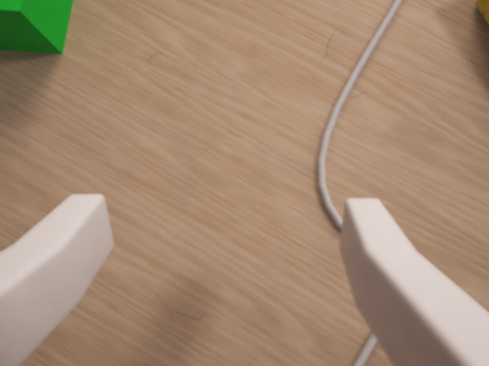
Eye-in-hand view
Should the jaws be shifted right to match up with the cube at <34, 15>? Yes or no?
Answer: No.
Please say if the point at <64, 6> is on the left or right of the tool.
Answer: Going by the photo, left.
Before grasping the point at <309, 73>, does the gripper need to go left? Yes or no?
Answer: No.
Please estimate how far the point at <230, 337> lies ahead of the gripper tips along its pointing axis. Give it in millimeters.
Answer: Still 28 millimeters.
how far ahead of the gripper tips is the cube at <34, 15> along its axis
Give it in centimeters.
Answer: Around 9.1 centimeters to go.
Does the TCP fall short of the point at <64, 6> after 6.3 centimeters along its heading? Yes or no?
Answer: Yes.
